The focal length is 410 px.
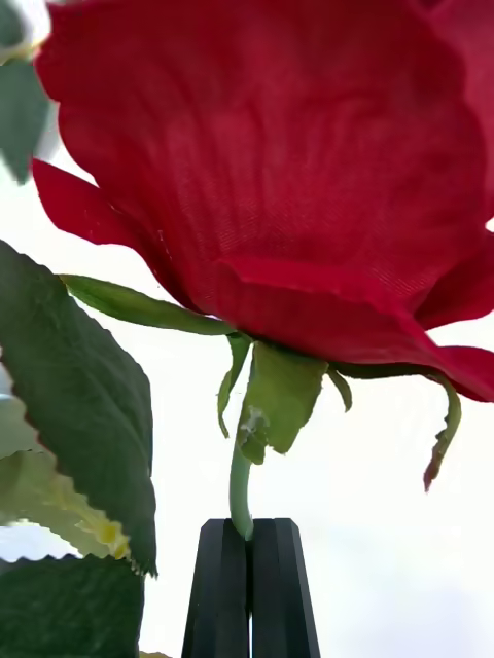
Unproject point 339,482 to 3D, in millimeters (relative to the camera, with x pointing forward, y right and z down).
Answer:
(210, 51, 79)

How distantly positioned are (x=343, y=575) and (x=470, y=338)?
0.14 metres

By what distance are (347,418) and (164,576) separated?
125 millimetres

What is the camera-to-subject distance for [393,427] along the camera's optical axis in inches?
8.28

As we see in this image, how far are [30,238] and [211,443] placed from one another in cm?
13.9

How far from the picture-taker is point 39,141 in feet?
0.65

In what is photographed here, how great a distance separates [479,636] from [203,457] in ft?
0.58

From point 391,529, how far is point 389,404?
0.07 m

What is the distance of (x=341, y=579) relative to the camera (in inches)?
8.30

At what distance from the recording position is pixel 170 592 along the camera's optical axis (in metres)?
0.21

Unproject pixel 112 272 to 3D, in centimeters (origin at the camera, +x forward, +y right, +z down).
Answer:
(20.3, -6.5, -2.9)

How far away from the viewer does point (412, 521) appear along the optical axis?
0.21m

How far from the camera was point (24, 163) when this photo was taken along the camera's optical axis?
199mm

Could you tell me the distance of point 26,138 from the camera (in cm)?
19.6

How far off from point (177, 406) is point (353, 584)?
13.2cm

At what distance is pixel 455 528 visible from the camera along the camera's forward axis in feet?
0.70

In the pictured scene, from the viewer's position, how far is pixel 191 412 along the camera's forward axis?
207mm

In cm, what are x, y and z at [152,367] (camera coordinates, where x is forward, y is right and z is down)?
(20.6, -4.5, 1.9)
